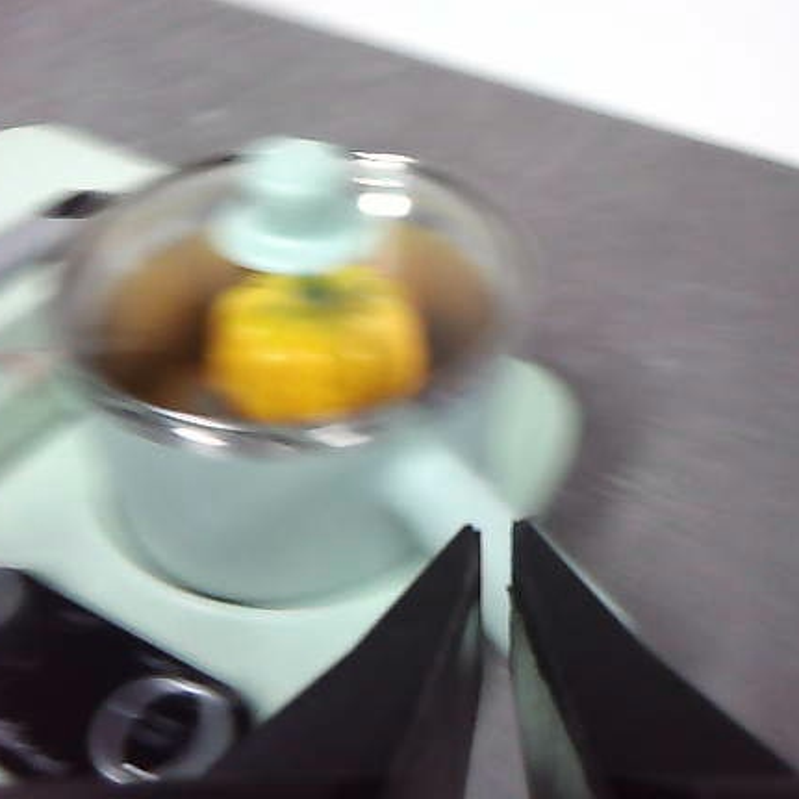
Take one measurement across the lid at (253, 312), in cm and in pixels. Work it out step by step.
Actual size: about 15.0 cm
Edge pixels: (79, 377), (501, 220)
Size in pixels = sqrt((501 - 79)^2 + (377 - 220)^2) = 450 px
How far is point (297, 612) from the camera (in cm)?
28.8
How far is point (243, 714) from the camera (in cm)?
25.8
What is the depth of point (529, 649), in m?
0.096
